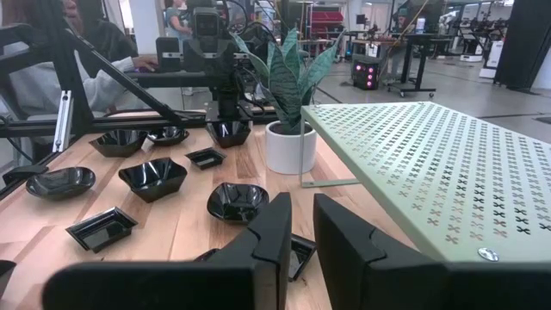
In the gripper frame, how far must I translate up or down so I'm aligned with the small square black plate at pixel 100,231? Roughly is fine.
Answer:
The gripper's vertical error to the small square black plate at pixel 100,231, expressed in its own frame, is 16 cm down.
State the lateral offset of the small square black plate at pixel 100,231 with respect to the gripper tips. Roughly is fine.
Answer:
The arm's lateral step to align the jaws with the small square black plate at pixel 100,231 is 24 cm to the left.
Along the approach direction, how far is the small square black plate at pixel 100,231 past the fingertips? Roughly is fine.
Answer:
Depth-wise, along the approach, the small square black plate at pixel 100,231 lies in front of the fingers by 20 cm.
